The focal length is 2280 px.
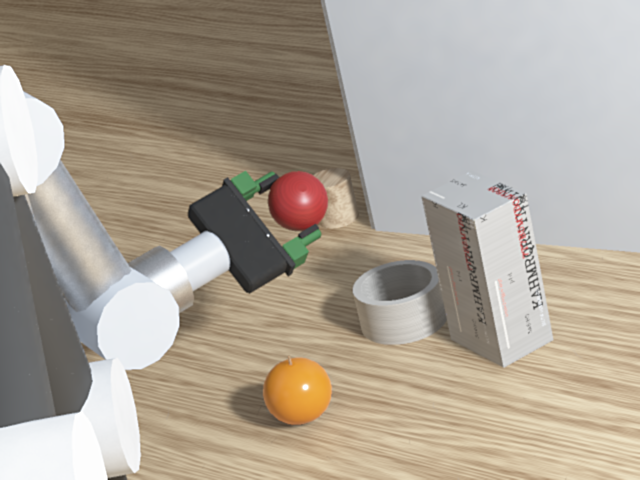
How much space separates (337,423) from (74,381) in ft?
1.19

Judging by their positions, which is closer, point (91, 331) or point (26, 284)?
point (26, 284)

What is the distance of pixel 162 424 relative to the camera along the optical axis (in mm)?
2329

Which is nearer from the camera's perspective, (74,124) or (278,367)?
(278,367)

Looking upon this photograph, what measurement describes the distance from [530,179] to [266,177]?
0.32 meters

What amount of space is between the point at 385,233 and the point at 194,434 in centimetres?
41.4

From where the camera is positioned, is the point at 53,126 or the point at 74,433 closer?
the point at 74,433

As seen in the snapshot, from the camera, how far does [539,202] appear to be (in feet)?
8.11

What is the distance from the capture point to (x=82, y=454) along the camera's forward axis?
1.53 m

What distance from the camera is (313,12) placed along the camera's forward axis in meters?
3.24

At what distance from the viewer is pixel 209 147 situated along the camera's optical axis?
2.91 metres

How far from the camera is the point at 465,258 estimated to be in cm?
225.8

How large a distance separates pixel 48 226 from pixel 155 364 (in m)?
0.35

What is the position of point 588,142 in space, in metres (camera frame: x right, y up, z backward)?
(0.283, 0.103, -2.399)

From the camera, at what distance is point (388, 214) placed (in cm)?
258.7

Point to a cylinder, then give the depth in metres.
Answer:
(338,198), 2.617 metres

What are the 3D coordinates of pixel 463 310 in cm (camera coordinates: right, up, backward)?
(14.5, -7.1, -230.7)

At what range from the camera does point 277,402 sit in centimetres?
224.4
